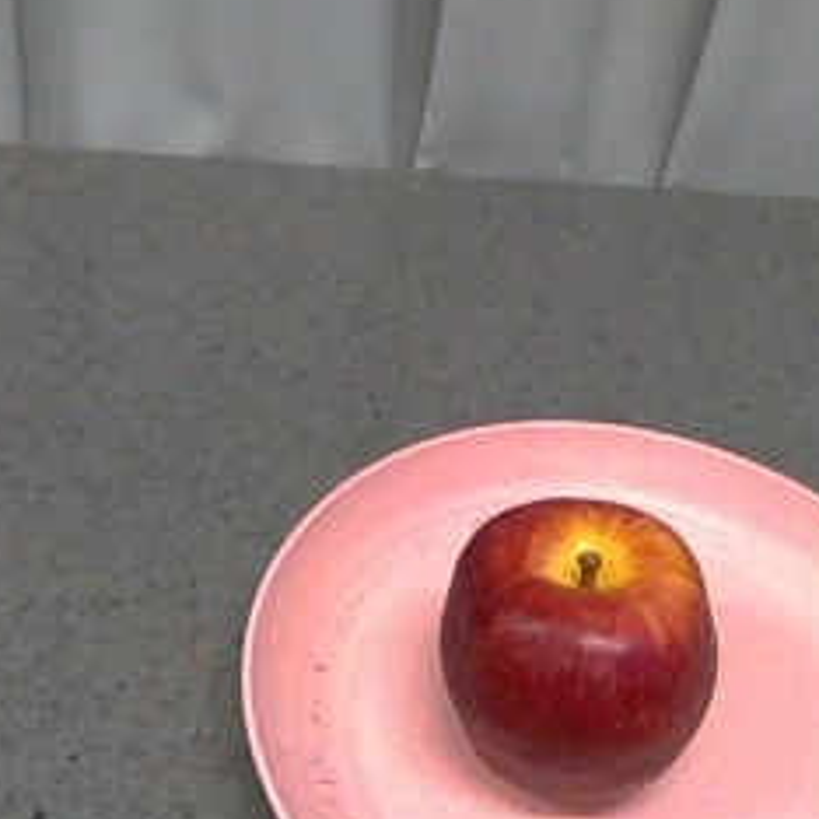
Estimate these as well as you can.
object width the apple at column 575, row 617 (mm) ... 72
